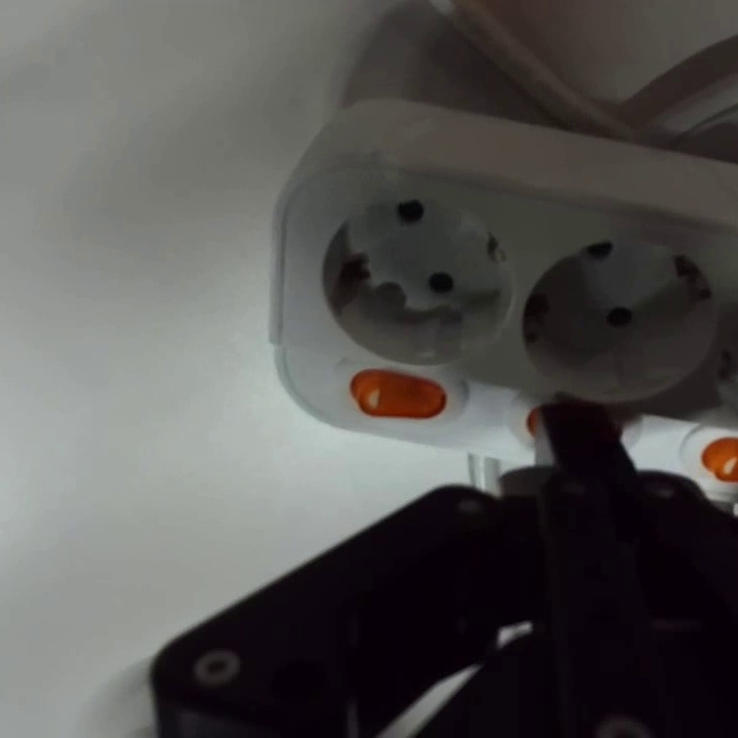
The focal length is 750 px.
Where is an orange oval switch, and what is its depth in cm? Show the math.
Position in the image: (393, 396)
Endpoints: (351, 391), (446, 399)
Span in the image = sqrt((446 - 351)^2 + (399 - 391)^2) = 95 px
Physical span: about 2.1 cm
Distance = focal length * physical span / span in the image = 750 * 2.1 / 95 = 16.6 cm
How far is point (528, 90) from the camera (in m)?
0.19
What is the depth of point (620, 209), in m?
0.14
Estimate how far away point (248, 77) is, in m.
0.19
